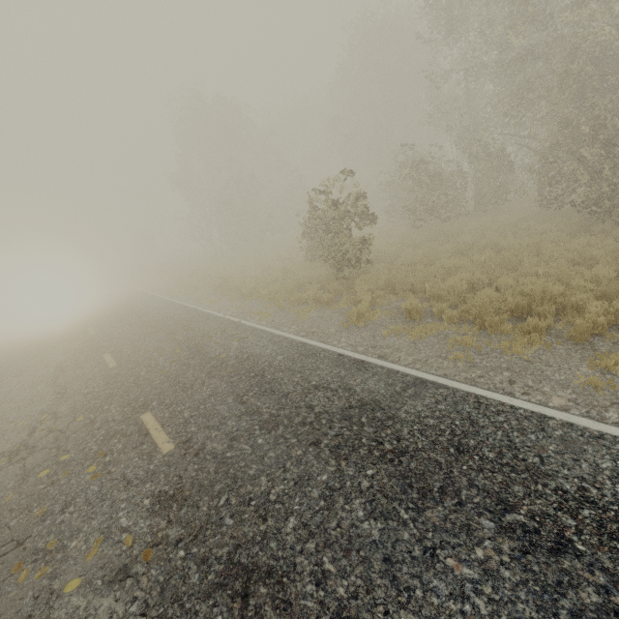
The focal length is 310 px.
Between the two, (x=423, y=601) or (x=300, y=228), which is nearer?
(x=423, y=601)

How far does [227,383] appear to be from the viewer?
620 cm

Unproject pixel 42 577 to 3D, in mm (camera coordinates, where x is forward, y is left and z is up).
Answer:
(3256, 2813, -2823)

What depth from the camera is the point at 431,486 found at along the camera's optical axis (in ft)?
10.6

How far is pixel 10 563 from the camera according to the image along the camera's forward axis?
3.52 m

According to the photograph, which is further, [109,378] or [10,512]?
[109,378]

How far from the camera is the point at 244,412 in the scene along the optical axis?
5.15m

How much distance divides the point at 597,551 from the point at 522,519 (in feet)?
1.60

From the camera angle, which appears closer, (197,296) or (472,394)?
(472,394)

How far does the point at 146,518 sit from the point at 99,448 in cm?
218

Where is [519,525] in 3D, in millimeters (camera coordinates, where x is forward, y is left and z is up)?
(2725, -1852, -1903)

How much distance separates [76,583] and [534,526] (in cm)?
438

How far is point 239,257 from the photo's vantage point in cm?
2508

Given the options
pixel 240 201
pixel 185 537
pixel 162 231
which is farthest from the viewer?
pixel 162 231

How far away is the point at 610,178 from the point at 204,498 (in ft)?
45.3

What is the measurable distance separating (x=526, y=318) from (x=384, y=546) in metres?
5.70

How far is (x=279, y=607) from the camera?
2.53m

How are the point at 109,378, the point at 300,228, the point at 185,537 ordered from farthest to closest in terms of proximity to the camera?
the point at 300,228, the point at 109,378, the point at 185,537

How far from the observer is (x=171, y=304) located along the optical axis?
14555 mm

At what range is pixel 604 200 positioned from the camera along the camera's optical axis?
34.2 feet

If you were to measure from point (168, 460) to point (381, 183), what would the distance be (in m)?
21.9

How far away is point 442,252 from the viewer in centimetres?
1209
